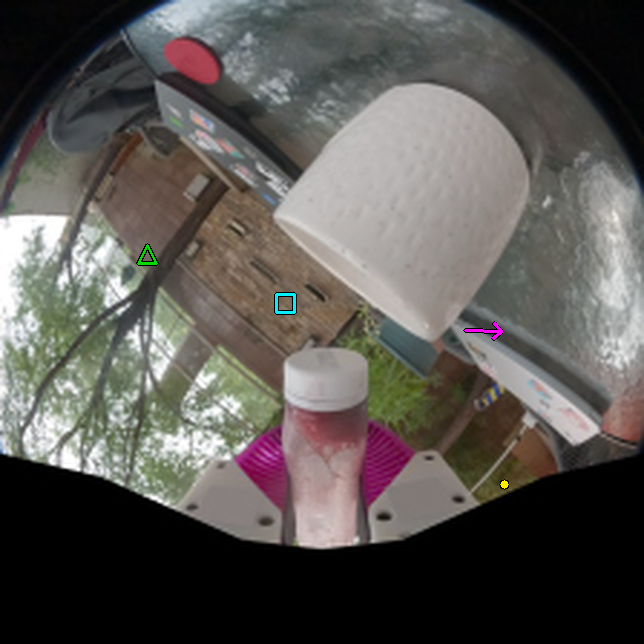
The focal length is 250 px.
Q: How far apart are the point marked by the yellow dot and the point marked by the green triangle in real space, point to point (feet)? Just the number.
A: 23.0
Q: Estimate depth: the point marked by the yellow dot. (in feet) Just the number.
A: 8.2
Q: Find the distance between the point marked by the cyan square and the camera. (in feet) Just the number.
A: 11.4
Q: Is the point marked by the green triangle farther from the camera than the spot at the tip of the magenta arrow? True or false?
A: True.
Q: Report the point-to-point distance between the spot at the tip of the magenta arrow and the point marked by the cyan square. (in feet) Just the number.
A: 10.9
